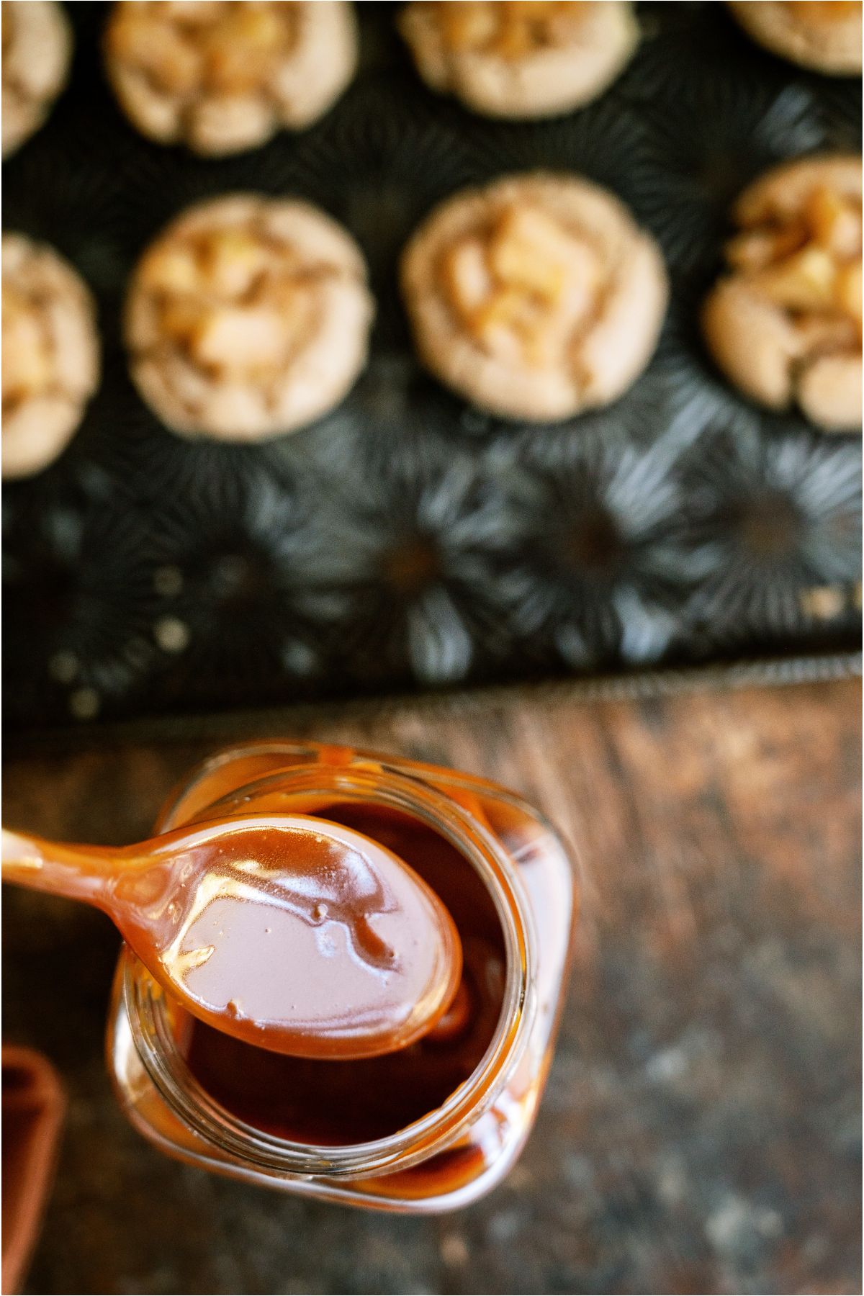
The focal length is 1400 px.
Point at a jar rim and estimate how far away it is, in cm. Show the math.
Location: (464, 1094)
Edges: (246, 1160), (471, 818)
Size in pixels = √((471 − 246)² + (1160 − 818)²) = 409 px
Actual size ≈ 6.5 cm
Depth = focal length × actual size / size in pixels = 1400 × 6.5 / 409 = 22.2 cm
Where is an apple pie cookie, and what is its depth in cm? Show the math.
Location: (534, 294)
Edges: (402, 266), (661, 323)
Size in pixels = √((661 − 402)² + (323 − 266)²) = 265 px
Actual size ≈ 6.3 cm
Depth = focal length × actual size / size in pixels = 1400 × 6.3 / 265 = 33.3 cm
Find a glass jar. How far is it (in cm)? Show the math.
Location: (403, 1094)
Edges: (263, 1184), (492, 783)
Size in pixels = √((492 − 263)² + (1184 − 783)²) = 462 px
Actual size ≈ 7.6 cm
Depth = focal length × actual size / size in pixels = 1400 × 7.6 / 462 = 23.0 cm
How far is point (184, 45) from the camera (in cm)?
33.9
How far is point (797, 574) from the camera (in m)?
0.34
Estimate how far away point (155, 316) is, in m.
0.34
